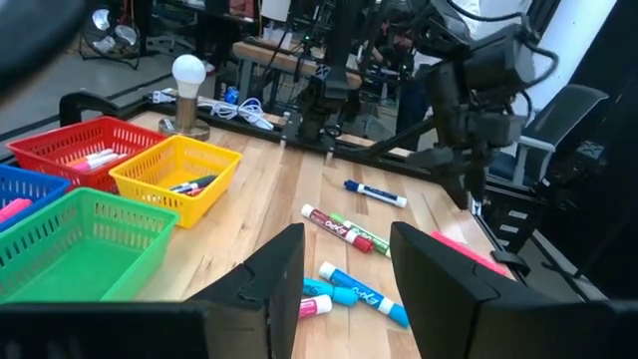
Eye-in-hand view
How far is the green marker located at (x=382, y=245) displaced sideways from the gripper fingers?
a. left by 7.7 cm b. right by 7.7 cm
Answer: b
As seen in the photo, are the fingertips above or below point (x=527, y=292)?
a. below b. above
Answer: b
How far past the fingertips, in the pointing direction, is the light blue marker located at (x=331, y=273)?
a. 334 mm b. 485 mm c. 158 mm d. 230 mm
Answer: d
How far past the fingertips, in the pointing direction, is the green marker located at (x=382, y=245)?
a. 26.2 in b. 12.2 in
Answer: b
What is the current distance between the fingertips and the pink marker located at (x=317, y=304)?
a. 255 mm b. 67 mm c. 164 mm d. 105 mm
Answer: a
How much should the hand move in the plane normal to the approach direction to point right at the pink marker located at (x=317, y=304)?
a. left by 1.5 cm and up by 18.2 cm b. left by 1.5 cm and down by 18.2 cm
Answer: b
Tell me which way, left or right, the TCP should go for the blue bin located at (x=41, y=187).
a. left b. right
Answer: a
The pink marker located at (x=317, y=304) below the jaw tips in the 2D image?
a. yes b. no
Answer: a
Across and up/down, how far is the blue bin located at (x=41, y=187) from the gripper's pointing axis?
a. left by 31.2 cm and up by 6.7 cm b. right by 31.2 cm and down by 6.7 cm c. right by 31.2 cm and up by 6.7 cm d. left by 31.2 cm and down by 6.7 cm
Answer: d
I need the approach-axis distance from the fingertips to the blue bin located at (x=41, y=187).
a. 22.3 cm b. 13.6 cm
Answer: a
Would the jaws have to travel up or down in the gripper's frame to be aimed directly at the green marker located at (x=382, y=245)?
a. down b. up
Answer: a
